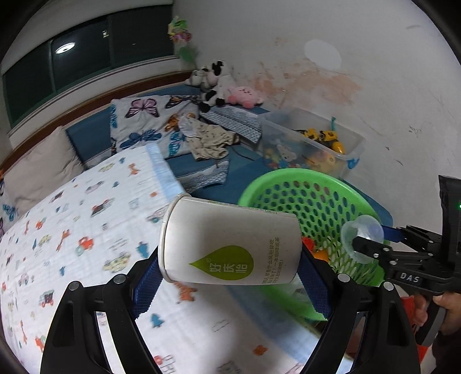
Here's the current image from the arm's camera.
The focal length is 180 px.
Determine whether the white paper cup is narrower than 4 cm.
[A] Yes
[B] No
[B]
Please estimate how far the green basket at (317, 178) lies from the white paper cup at (230, 244).
[A] 55 cm
[B] 29 cm
[C] 8 cm
[D] 16 cm
[B]
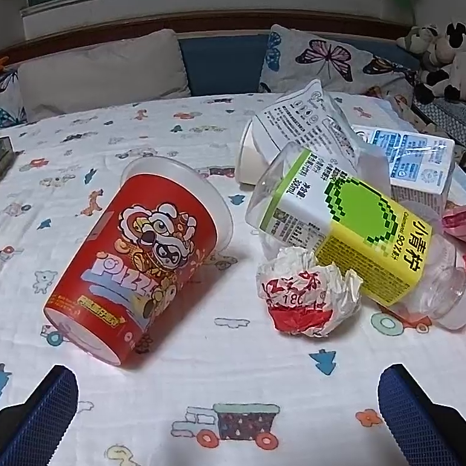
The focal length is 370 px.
Determine whether the crumpled red-and-white wrapper is narrower than 9 cm.
[A] No
[B] Yes
[B]
Please estimate how far the crumpled red-and-white wrapper at (307, 291) lies from the tipped red paper cup at (138, 263).
[A] 5 cm
[B] 10 cm
[B]
